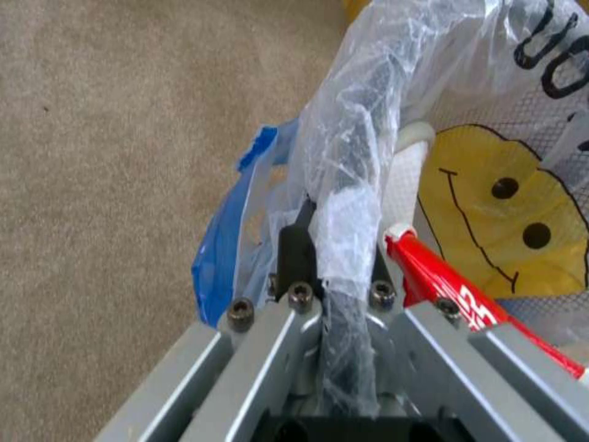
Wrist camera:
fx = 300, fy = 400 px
Of the surface at 492,61 and the surface at 293,29, is the latter farther from the camera?
Yes.

Along the viewing direction, how far away is the surface at 459,189? I need it in millimeters. Just the number.
218

Along the viewing direction, how far away is the surface at 32,406? I need it in millimeters. Just the number.
284

which is nearer, the surface at 434,384 or the surface at 246,112
surface at 434,384

Along the viewing direction, how far away is the surface at 426,375? I need it in millimeters. Just the number.
78

Tell me the distance between the surface at 246,112 and the surface at 434,384. I need it in millimeters. Just the number.
526

Judging from the image, how far is the surface at 459,189 from the surface at 32,406? I need it in millimeters. Just the number.
407

Taking depth into account, what's the distance between the surface at 293,29 and the surface at 426,375? I need it in millimeters. Just the number.
719

